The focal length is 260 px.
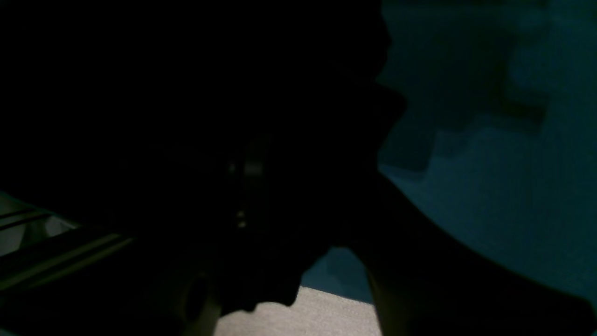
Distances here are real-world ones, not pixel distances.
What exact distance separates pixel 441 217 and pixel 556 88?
0.079 m

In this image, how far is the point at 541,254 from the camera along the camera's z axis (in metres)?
0.128

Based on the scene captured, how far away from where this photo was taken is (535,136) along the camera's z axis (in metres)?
0.122

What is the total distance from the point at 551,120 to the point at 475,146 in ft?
0.112

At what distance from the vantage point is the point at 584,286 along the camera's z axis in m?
0.125

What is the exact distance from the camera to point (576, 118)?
117 mm

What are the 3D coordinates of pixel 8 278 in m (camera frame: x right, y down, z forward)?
(-0.297, 0.113, 0.254)

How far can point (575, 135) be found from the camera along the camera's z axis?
11.8cm

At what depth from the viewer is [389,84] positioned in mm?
124

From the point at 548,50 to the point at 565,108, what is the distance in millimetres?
29

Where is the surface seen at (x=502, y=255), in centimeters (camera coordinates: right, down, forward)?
(10.6, 4.6, 13.3)

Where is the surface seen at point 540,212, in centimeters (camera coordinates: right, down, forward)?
(12.0, 2.2, 12.6)

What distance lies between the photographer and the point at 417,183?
138mm

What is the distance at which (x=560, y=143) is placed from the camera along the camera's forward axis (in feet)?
0.393

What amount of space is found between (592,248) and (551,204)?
2.9cm

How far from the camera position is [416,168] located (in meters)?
0.137

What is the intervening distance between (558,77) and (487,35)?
0.124ft

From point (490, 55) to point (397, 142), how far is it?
5.8 cm
